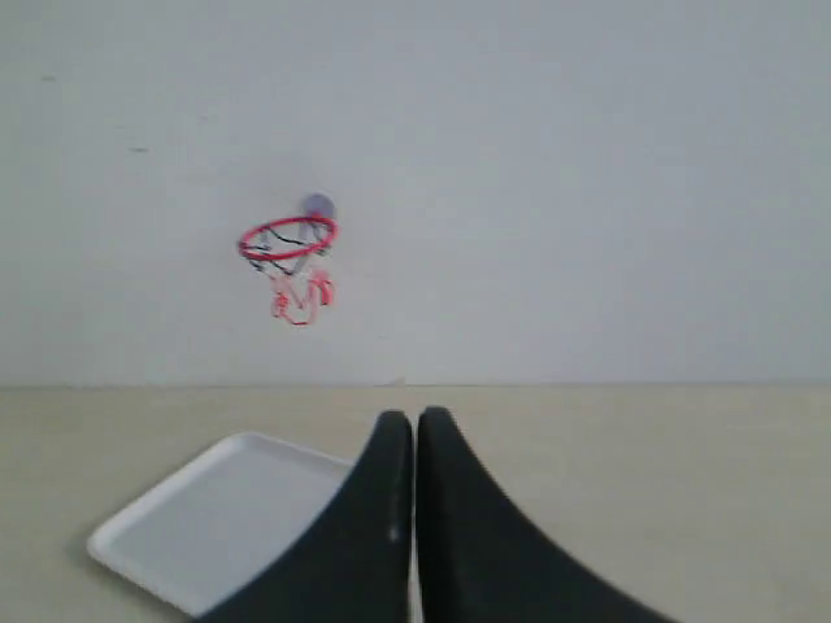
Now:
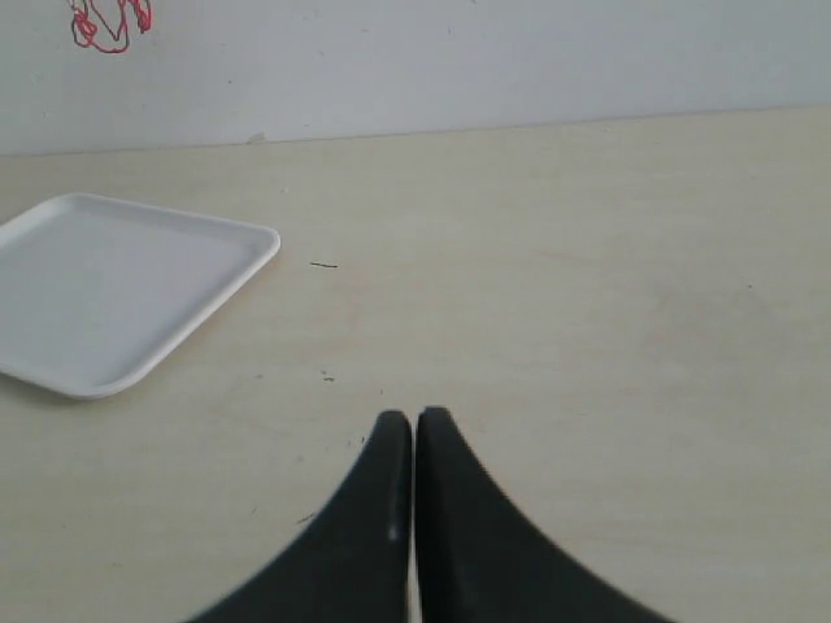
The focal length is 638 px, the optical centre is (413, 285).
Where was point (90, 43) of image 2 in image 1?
[282, 314]
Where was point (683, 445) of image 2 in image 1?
out of view
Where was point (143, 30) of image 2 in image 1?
[324, 304]
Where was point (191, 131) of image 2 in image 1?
[351, 382]
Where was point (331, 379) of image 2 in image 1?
out of view
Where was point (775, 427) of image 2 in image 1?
out of view
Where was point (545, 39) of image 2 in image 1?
[663, 318]
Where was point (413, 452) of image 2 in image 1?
on the gripper
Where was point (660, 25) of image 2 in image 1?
[772, 309]
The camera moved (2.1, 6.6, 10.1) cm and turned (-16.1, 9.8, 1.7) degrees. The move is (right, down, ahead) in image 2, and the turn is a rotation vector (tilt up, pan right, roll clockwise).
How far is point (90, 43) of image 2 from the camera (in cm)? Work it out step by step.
Match in image 1: (282, 314)
Lens distortion: small
With the camera's turn undone = (282, 314) rotated by (16.1, -9.8, -1.7) degrees = (155, 134)
Parallax in y = 134 - 43 = 91 px
Pixels from centre = 134 - 285 = -151 px
Depth = (focal length * move down - pixels from centre * move ahead) / parallax = (638 * 6.6 - (-151) * 10.1) / 91 = (4210.8 - (-1525.1)) / 91 = 5735.9 / 91 = 63.0 cm
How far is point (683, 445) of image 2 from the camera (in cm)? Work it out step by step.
Match in image 1: out of view, so can't triangulate
Depth by eye ≈ 32.8 cm
